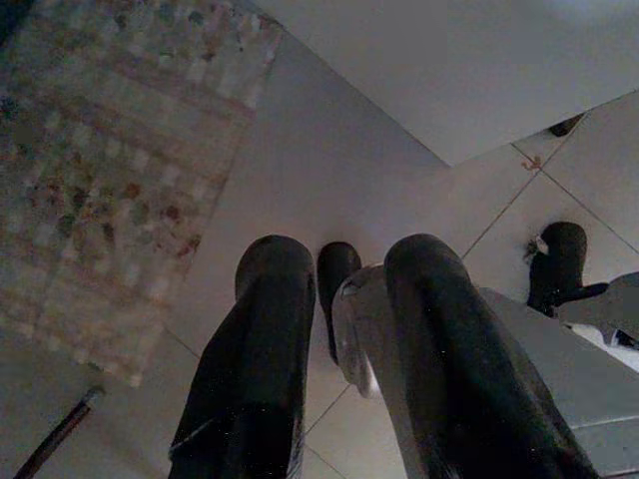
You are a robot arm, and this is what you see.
Prompt: Distance of the patterned rug at column 91, row 180 from the lens (inches)? Format: JSON
Response: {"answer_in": 24.7}

Prompt: Distance of the patterned rug at column 91, row 180 relative to point column 233, row 134 (inches)? Format: JSON
Response: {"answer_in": 9.2}

Prompt: Point column 21, row 140 from point column 48, row 337, distance (inches)? Format: JSON
Response: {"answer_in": 12.3}

Prompt: Which of point column 233, row 134 and point column 417, row 238 is at the greater distance from the camera? Format: JSON
Response: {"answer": "point column 233, row 134"}

